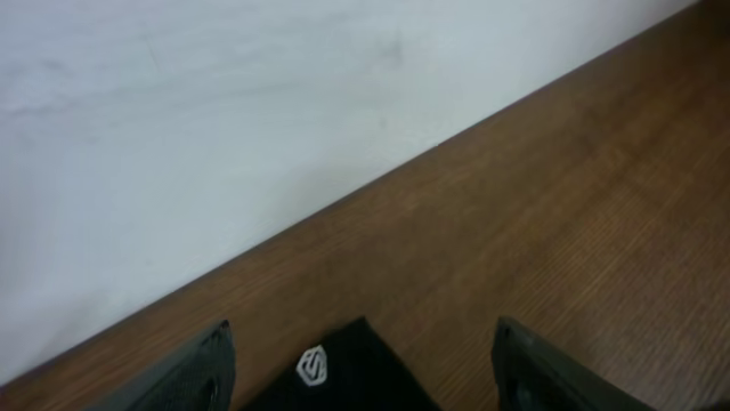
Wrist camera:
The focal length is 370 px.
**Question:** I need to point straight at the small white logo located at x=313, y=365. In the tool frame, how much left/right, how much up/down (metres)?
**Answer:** Move 0.027 m left and 0.084 m down.

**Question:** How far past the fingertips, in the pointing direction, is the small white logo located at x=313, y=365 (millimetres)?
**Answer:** I'd say 63 mm.

